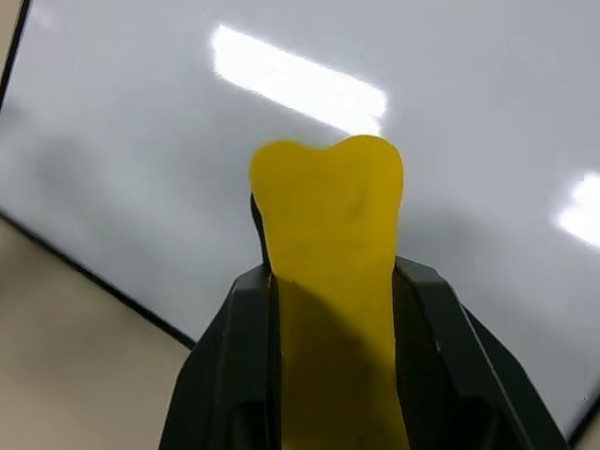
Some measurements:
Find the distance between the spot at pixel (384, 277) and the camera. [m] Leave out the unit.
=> 0.092
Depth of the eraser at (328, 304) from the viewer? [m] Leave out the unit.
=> 0.091
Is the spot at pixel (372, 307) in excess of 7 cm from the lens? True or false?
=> True
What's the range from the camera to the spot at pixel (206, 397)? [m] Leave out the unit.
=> 0.063
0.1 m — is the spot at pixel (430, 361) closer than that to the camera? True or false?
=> True
